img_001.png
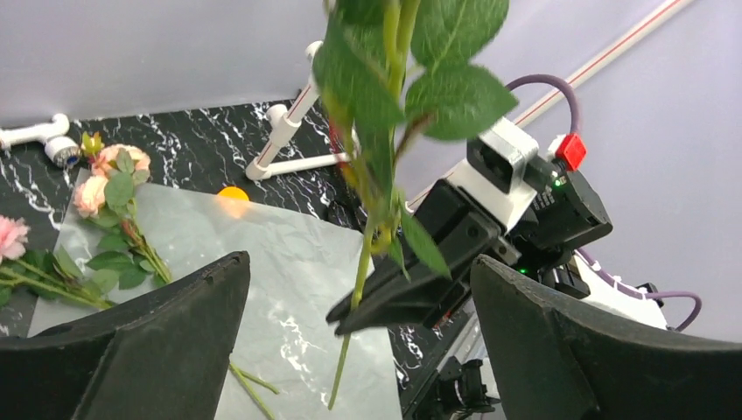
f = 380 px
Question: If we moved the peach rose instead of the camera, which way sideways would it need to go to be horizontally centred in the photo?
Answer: right

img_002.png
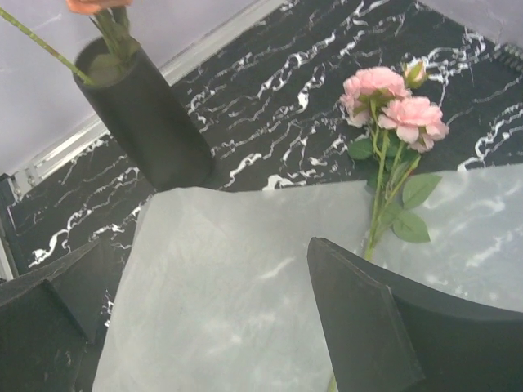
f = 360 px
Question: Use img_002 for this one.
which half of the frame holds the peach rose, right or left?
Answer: right

